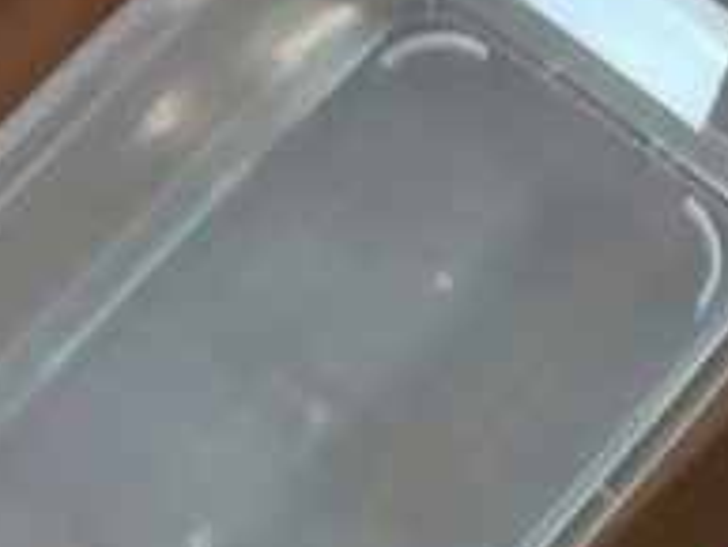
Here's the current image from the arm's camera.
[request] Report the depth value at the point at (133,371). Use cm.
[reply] 42.7
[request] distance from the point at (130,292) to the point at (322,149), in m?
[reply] 0.085
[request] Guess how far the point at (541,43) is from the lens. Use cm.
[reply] 44.0
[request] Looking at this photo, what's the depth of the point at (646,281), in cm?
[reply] 41.1
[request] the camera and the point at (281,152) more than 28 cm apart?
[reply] Yep.
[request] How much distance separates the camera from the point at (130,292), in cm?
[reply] 43.5
